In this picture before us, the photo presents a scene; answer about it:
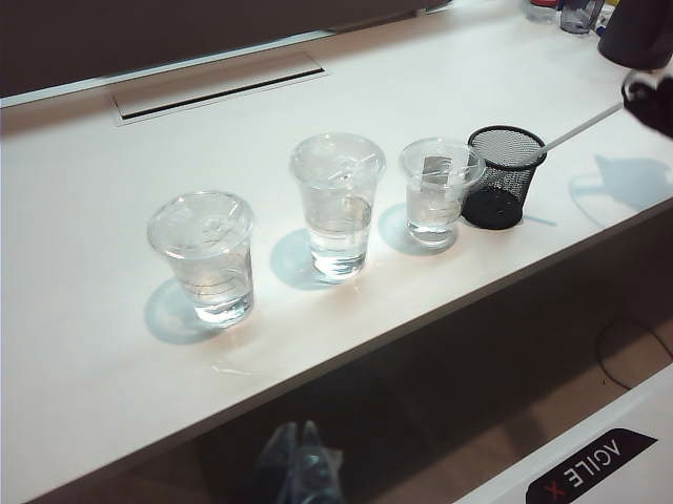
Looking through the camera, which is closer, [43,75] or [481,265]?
[481,265]

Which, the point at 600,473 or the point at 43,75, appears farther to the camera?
the point at 43,75

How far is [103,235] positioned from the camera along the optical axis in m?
0.610

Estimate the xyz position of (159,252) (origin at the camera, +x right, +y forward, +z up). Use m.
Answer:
(-0.164, 0.422, 0.001)

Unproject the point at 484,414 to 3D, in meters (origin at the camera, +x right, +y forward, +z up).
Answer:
(0.347, 1.200, -0.404)

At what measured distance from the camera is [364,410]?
1.203 m

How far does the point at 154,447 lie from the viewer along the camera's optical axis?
16.94 inches

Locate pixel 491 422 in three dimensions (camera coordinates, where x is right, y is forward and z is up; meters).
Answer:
(0.361, 1.185, -0.420)

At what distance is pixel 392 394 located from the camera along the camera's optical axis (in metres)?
1.232

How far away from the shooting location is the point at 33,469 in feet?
1.342

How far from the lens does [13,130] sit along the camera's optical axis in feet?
2.543

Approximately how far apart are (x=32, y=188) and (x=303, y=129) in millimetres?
403

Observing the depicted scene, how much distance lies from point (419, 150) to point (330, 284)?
0.611 ft

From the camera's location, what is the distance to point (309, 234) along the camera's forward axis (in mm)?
529

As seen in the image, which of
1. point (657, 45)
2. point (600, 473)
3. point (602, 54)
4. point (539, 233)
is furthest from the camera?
point (602, 54)

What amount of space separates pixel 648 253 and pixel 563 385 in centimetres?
65.3

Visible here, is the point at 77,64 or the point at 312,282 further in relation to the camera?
the point at 77,64

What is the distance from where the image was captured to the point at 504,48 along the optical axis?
99.3 centimetres

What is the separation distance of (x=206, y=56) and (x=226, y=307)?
0.648 meters

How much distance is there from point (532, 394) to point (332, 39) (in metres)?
0.992

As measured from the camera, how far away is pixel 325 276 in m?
0.562

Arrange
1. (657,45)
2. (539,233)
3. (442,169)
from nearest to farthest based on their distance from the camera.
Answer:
(442,169), (539,233), (657,45)

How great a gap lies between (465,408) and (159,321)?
91.3 cm
